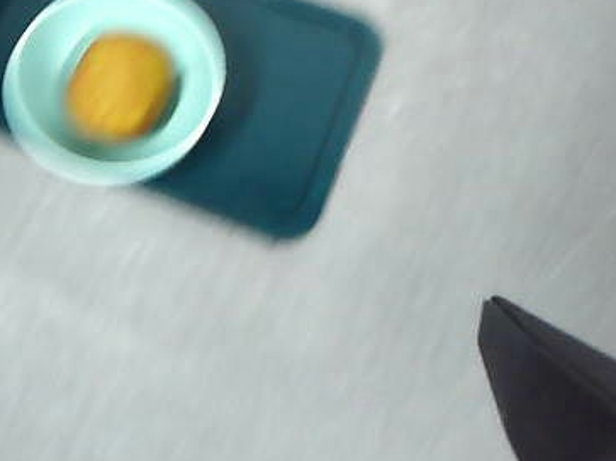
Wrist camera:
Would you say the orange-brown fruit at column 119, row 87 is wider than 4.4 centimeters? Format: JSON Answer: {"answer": true}
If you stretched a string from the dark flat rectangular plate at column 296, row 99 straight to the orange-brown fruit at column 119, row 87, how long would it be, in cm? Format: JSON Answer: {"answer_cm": 11.6}
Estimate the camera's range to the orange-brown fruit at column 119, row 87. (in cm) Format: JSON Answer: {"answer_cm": 44.0}
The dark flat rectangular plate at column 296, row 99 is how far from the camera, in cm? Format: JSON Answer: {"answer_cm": 48.3}
